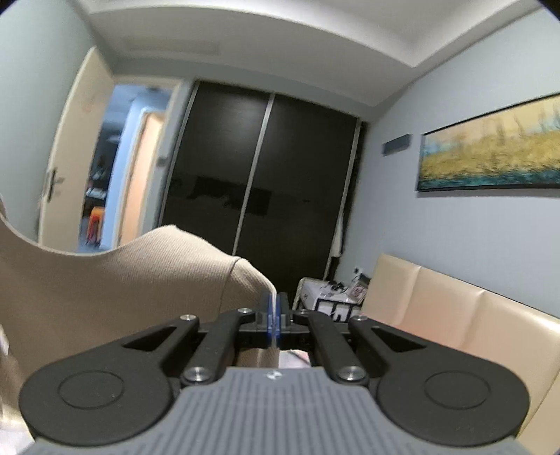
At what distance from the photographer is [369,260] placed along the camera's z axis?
6.177ft

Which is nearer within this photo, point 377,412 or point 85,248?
point 377,412

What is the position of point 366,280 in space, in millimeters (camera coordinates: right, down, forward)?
(656, 308, 1811)

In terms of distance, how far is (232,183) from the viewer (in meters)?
2.213

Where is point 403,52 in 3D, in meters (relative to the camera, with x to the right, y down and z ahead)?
(0.917, -1.329, 1.371)

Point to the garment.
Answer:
(122, 290)

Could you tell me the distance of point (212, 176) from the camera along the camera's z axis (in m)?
2.182

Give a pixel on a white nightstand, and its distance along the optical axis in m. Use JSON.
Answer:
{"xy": [329, 297], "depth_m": 1.701}

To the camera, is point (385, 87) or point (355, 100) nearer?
point (385, 87)

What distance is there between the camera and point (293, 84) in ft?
6.984

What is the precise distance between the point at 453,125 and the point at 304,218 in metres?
1.485

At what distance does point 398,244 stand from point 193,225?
1.648 metres

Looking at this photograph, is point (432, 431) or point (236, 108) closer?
point (432, 431)

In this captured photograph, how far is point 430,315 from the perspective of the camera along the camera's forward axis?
102.9 centimetres

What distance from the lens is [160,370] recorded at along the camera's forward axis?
0.055 meters

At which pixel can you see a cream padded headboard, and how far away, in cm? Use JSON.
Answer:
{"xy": [455, 315], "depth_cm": 87.8}

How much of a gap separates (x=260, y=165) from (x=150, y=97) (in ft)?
6.720

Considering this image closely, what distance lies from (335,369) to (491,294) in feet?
3.415

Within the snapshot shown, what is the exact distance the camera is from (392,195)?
173.8cm

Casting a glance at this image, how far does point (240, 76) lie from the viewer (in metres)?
2.040
